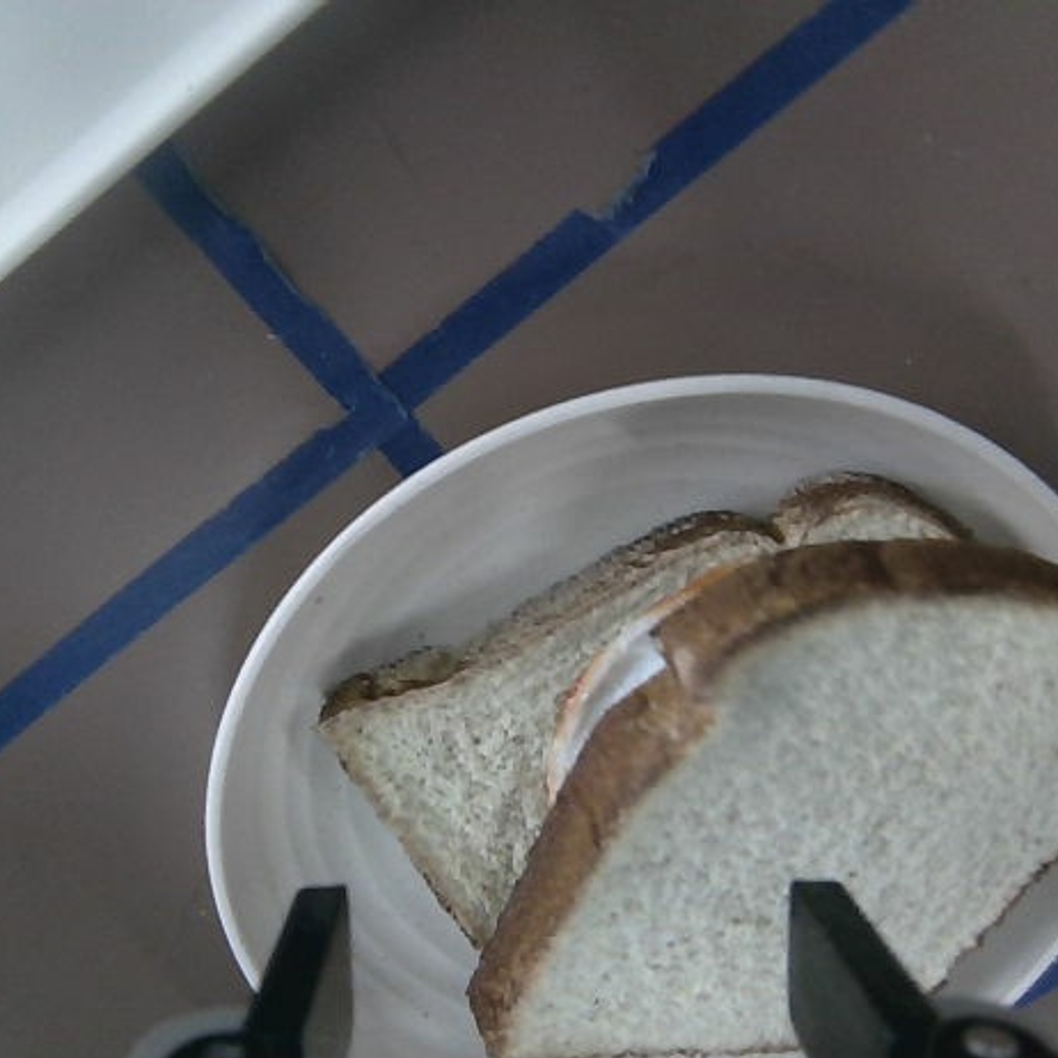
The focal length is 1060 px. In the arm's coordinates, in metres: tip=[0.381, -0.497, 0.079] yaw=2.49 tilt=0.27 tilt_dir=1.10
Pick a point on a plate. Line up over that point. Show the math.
Plate: at (571, 479)
Going straight down, the gripper lands at: (532, 734)
Error right in the picture ≈ 0.009 m
Error up in the picture ≈ 0.052 m
Picture right, in the arm's axes = (cos(yaw), sin(yaw)) = (cos(2.49), sin(2.49)) = (-0.795, 0.606)
Picture up, in the arm's axes = (-sin(yaw), cos(yaw)) = (-0.606, -0.795)
Move = error right * picture right + error up * picture up = 0.009 * (-0.795, 0.606) + 0.052 * (-0.606, -0.795) = (-0.039, -0.036) m
New position = tip + move = (0.381, -0.497) + (-0.039, -0.036) = (0.342, -0.533) m
Distance to move = sqrt((-0.039)^2 + (-0.036)^2) = 0.053 m
Lined up before moving (within 0.02 m)? 0.053 >= 0.02, so no
